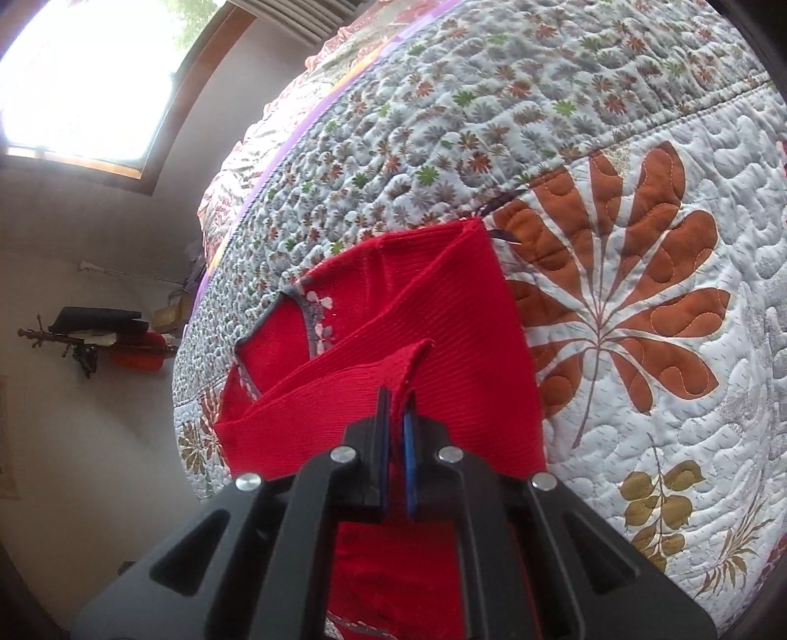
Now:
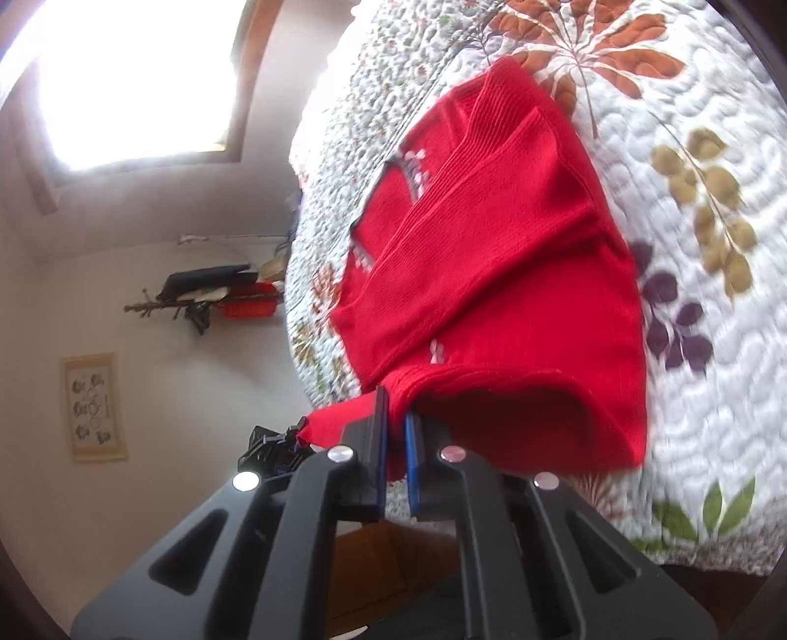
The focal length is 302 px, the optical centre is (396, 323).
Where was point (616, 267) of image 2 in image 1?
hidden
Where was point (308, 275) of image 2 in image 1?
[196, 386]
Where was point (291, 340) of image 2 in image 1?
[178, 438]
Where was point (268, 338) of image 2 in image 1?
[152, 393]
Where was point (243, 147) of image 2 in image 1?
[157, 182]
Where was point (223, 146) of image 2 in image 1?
[138, 174]
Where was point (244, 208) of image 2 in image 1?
[146, 246]
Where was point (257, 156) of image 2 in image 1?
[168, 194]
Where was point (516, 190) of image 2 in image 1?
hidden
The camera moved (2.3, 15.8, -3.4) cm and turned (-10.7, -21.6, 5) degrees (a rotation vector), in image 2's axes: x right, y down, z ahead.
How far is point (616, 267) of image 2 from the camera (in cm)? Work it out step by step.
Match in image 1: hidden, so can't triangulate
Estimated depth: about 14.8 cm
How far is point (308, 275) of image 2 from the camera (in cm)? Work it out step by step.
Match in image 1: (196, 386)
Lens distortion: too large to triangulate
Estimated depth: about 68.9 cm
